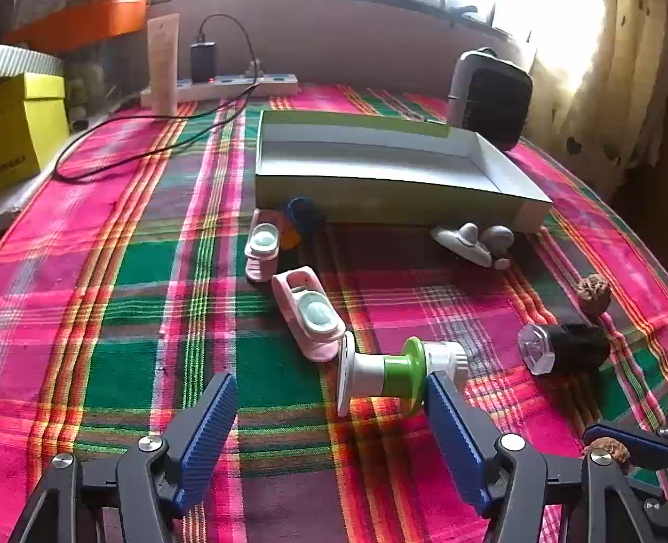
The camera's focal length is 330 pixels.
### How far is the point at x=182, y=195 to the point at x=293, y=176 in inches? Format: JSON
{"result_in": 4.0}

### camera to the point at x=310, y=346 distance pls
[inches] Format: JSON
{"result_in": 5.6}

### camera to the point at x=525, y=42 distance pls
[inches] Format: JSON
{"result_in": 23.9}

